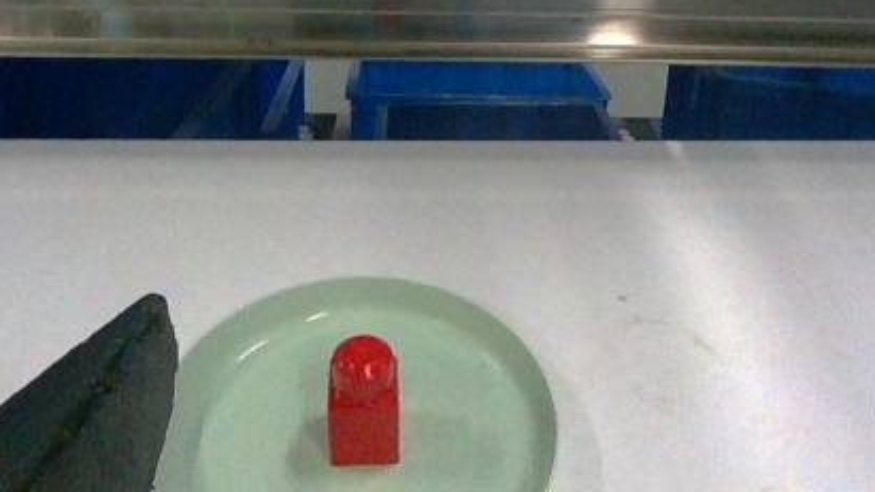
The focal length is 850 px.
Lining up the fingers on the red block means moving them 2.0 in to the left and 8.3 in down.
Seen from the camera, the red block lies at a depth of 14.2 in.
